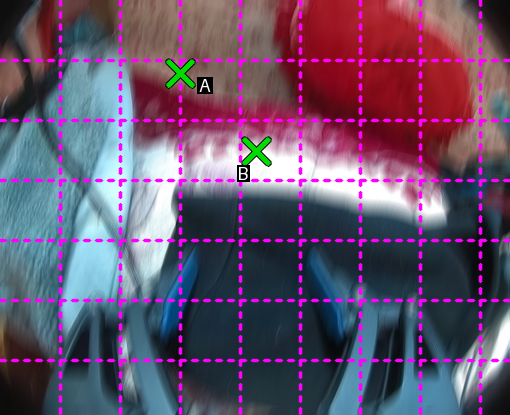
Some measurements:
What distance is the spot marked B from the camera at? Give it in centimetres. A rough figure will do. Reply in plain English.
The depth at the spot marked B is 21 cm.
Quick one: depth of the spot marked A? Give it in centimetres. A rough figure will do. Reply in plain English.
The spot marked A lies at roughly 33 cm from the camera.
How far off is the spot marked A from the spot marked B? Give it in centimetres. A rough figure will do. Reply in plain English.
A string stretched from the spot marked B to the spot marked A would measure 31 cm.
